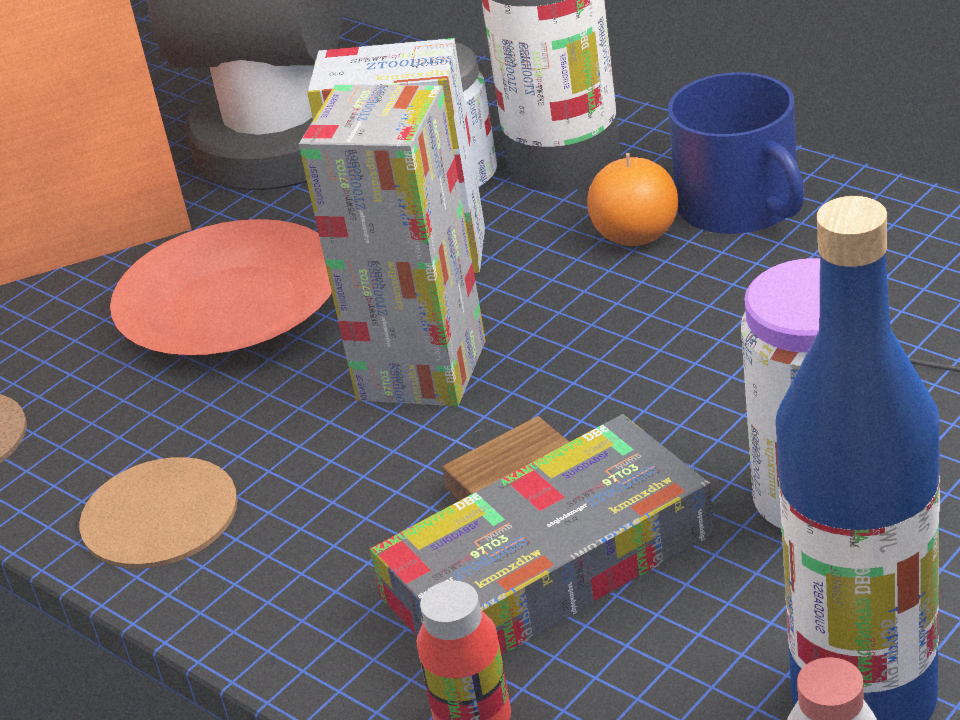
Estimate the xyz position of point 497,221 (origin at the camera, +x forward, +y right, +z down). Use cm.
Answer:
(143.6, 1.3, -10.3)

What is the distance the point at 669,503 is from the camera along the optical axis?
3.613 feet

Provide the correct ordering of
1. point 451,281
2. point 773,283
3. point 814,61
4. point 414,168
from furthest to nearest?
1. point 814,61
2. point 451,281
3. point 414,168
4. point 773,283

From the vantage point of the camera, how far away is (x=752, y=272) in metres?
1.340

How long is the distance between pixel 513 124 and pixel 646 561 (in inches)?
17.38

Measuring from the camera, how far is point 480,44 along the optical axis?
11.219ft

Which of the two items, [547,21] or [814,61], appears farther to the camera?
[814,61]

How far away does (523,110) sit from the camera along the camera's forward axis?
1422 millimetres

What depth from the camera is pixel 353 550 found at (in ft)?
3.831

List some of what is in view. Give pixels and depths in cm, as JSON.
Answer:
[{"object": "box", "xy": [553, 533], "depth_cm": 109.5}, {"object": "bottle", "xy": [861, 482], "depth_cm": 88.7}]

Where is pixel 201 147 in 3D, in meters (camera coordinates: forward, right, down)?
(1.520, -0.218, -0.167)

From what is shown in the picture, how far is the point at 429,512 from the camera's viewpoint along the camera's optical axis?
1.186m

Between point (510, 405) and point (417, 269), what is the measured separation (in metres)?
0.118

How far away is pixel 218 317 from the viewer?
54.27 inches

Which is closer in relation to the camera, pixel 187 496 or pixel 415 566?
pixel 415 566

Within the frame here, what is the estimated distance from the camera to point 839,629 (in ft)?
3.112

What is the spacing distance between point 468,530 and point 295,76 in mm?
522

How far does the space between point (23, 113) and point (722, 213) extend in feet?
1.656
